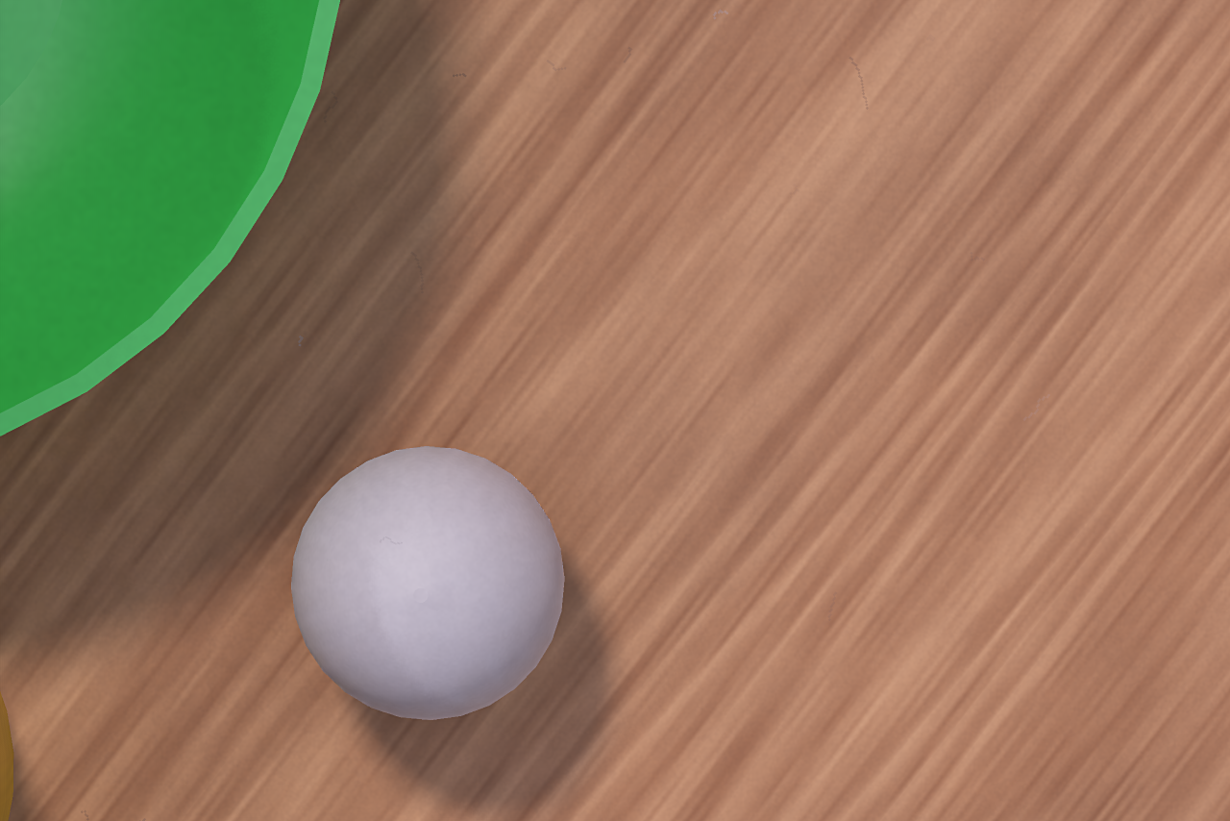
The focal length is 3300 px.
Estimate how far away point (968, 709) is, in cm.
54.1
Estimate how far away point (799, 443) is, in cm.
54.0
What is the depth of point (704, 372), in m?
0.539
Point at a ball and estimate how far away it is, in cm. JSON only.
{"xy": [428, 583], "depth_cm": 49.7}
